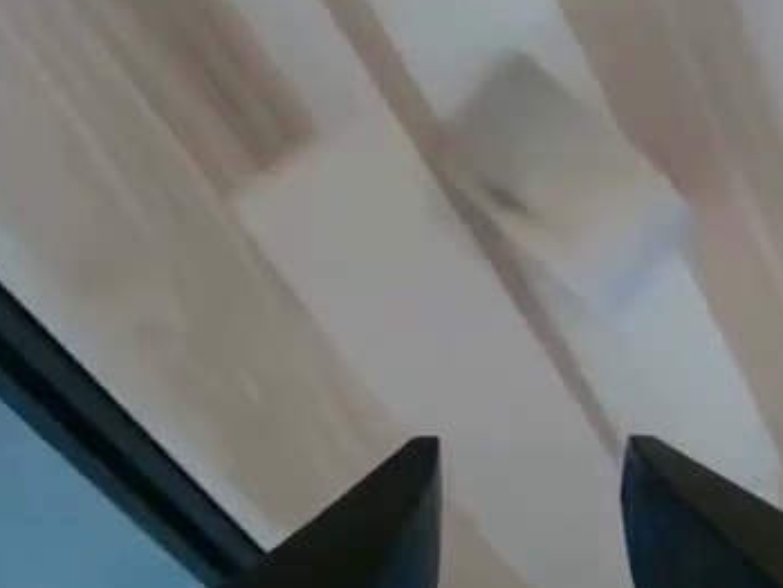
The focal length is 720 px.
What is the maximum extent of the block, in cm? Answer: 6.3 cm.
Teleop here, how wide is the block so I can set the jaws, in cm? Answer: 3.7 cm.
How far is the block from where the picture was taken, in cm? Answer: 17.6 cm.
